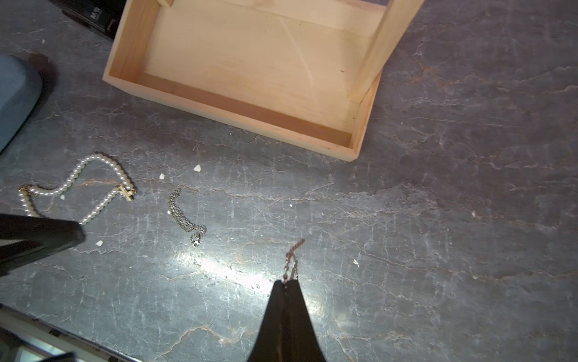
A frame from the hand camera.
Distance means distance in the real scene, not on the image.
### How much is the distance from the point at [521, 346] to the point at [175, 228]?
16.0 inches

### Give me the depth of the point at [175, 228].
10.1 inches

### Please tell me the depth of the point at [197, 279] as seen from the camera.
9.8 inches

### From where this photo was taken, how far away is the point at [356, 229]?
9.3 inches

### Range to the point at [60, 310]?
10.4 inches

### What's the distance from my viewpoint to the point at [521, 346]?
8.5 inches

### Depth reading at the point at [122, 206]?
10.4 inches

